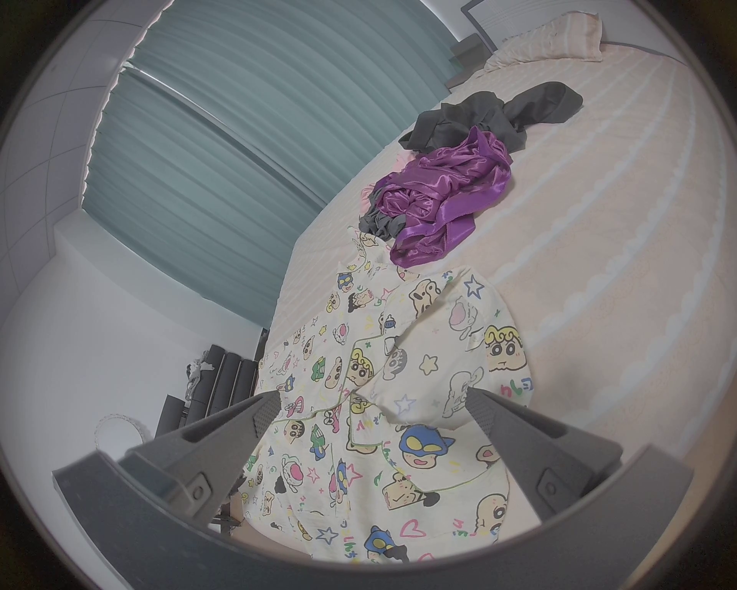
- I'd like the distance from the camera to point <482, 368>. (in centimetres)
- 14.9 centimetres.
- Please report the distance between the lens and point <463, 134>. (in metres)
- 0.267 metres.
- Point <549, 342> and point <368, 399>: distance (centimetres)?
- 20.0 centimetres.
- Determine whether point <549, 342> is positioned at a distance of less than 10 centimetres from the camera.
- No.
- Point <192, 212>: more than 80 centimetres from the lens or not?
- Yes.
